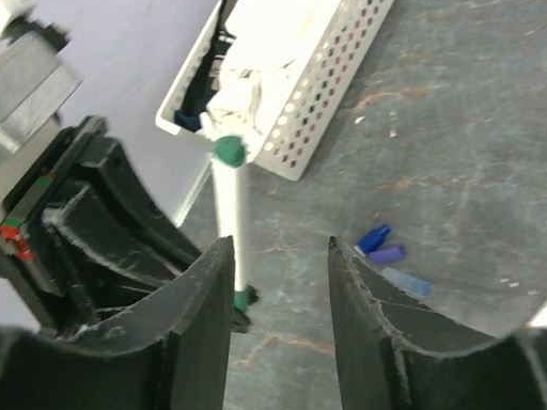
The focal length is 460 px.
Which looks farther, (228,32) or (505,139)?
(228,32)

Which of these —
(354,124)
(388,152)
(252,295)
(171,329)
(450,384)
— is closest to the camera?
(450,384)

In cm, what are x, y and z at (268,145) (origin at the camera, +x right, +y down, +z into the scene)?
(-0.4, -5.9, 46.2)

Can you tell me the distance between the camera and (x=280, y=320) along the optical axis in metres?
0.466

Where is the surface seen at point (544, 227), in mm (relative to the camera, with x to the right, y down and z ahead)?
(206, 18, 344)

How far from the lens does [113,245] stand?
207 mm

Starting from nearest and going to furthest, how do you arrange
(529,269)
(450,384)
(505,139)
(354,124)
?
(450,384)
(529,269)
(505,139)
(354,124)

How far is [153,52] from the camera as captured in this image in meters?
0.597

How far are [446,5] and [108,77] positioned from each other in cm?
40.0

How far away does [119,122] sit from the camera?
60.2 centimetres

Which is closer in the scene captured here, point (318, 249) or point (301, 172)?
point (318, 249)

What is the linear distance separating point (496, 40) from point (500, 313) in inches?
9.91

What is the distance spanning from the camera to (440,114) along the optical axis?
0.432m

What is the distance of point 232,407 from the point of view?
0.468 meters

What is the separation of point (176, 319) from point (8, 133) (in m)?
0.106

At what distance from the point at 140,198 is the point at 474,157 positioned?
29.8cm

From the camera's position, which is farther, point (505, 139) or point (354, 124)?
point (354, 124)

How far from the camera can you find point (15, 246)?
0.183 m

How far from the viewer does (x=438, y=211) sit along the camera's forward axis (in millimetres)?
401

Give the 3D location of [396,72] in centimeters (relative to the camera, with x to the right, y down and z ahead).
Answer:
(13.1, -14.1, 48.2)

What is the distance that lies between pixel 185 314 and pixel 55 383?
0.044 metres

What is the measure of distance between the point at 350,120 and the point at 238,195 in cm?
34.0

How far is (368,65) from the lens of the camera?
0.509m
